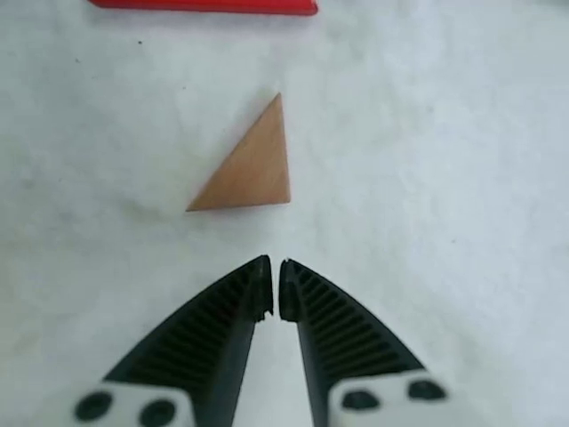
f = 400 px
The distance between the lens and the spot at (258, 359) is 0.167 metres.
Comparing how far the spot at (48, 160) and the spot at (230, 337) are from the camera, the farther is the spot at (48, 160).
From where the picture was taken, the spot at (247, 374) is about 0.169 metres away.
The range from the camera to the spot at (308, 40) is 0.141 metres.
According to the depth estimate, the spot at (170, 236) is 0.155 metres from the camera.
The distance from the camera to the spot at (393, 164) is 0.151 metres.
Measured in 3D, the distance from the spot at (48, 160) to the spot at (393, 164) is 0.127 metres.
